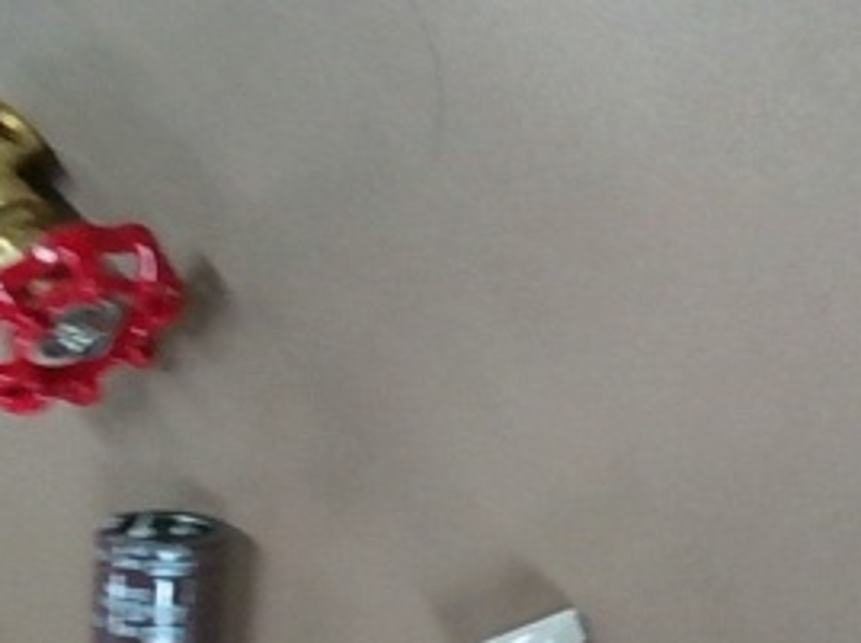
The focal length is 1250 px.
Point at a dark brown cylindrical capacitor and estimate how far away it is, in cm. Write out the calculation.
Location: (158, 571)
Endpoints: (94, 616), (215, 625)
Size in pixels = √((215 - 94)² + (625 - 616)²) = 121 px
Actual size ≈ 2.7 cm
Depth = focal length · actual size / size in pixels = 1250 · 2.7 / 121 = 27.9 cm
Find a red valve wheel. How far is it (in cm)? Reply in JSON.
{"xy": [81, 308], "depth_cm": 26.0}
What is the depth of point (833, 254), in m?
0.263
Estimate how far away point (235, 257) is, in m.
0.289
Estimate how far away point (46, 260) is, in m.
0.252
